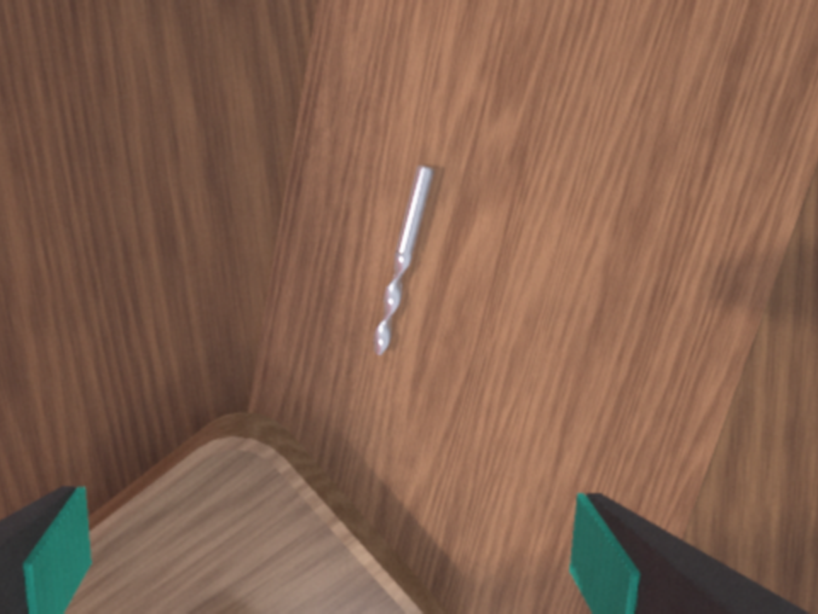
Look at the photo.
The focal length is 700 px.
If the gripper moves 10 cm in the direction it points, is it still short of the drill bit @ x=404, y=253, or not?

Yep.

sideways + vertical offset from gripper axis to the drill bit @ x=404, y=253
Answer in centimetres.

3.2 to the right, 1.6 up

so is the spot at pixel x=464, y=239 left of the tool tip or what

Nope.

